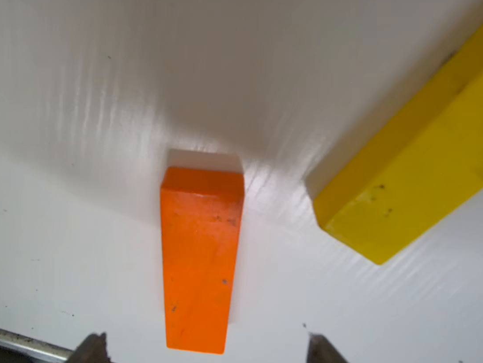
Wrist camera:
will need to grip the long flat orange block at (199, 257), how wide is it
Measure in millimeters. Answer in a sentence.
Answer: Width-wise, the long flat orange block at (199, 257) comes in at 28 mm.
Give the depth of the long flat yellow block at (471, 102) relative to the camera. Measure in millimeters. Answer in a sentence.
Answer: The long flat yellow block at (471, 102) has a depth from the camera of 76 mm.
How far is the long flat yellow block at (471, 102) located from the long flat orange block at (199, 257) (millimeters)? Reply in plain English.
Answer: Straight-line distance, the long flat yellow block at (471, 102) to the long flat orange block at (199, 257): 91 mm.
